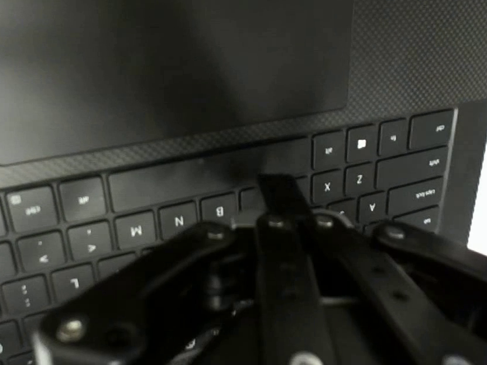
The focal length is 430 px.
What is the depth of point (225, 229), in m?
0.122
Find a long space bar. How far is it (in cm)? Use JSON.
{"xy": [151, 185], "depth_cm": 17.7}
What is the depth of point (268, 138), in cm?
19.0
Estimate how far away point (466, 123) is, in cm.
22.7
